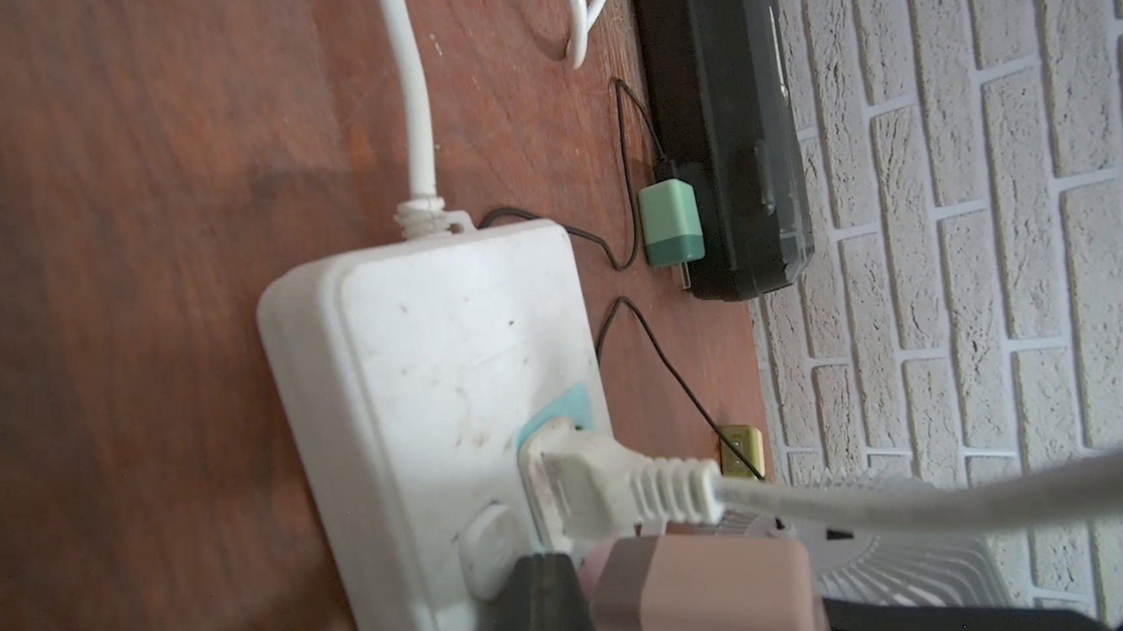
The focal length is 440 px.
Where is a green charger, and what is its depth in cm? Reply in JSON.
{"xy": [670, 220], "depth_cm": 25.8}
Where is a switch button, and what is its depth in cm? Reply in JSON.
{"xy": [487, 546], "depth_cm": 9.2}
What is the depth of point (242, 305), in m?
0.082
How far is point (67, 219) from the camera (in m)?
0.065
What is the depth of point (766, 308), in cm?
60.9
